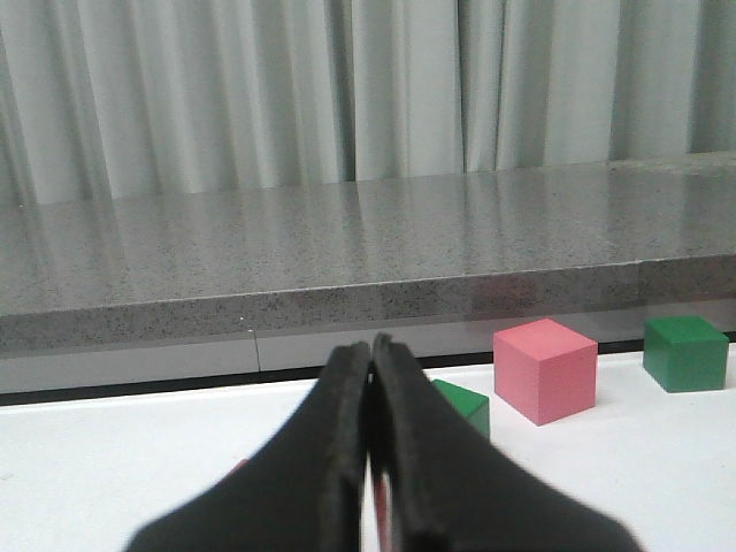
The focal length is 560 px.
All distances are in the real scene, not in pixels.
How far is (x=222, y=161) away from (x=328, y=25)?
13.01 inches

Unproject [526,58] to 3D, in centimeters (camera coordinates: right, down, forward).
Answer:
(29.8, -36.5, 107.6)

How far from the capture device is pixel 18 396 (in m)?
0.565

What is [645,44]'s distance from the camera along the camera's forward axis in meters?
1.108

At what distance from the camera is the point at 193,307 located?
1.769 feet

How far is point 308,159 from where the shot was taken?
113.7 centimetres

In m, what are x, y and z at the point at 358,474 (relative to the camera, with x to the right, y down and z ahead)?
(-0.002, 0.032, 0.080)

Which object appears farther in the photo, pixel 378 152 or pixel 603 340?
pixel 378 152

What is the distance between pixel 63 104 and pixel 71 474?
843 millimetres

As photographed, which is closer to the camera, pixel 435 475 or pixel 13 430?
pixel 435 475

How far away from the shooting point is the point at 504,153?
112.2 cm

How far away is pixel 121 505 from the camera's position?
41.6cm

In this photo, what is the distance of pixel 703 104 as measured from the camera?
112.9cm

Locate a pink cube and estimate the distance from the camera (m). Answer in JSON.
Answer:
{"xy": [546, 370], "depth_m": 0.455}

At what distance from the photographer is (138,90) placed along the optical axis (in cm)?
108.0

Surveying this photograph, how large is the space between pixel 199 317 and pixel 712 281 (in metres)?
0.495

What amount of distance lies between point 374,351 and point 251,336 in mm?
449

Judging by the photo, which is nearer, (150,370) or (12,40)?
(150,370)
